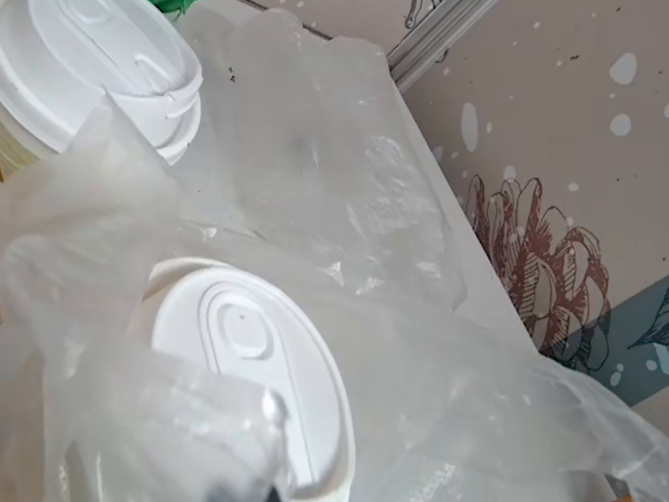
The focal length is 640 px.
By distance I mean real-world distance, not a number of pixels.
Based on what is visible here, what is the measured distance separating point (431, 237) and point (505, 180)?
268mm

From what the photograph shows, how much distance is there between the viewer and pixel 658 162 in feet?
2.448

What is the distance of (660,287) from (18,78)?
70.9cm

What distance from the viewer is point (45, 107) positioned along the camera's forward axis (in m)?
0.191

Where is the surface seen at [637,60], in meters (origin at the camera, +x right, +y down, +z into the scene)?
(0.335, -0.207, 0.765)

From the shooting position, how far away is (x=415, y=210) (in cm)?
64.5

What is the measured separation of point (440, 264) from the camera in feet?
2.118

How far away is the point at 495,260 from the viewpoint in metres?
0.884

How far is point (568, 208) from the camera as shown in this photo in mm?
815

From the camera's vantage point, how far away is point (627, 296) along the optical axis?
770mm

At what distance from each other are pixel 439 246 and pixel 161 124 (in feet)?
1.531

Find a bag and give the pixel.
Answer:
[444, 410]

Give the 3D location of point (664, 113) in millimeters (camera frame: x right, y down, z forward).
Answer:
(348, -146, 743)

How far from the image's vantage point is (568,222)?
81.5cm

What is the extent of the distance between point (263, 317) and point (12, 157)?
0.100 meters
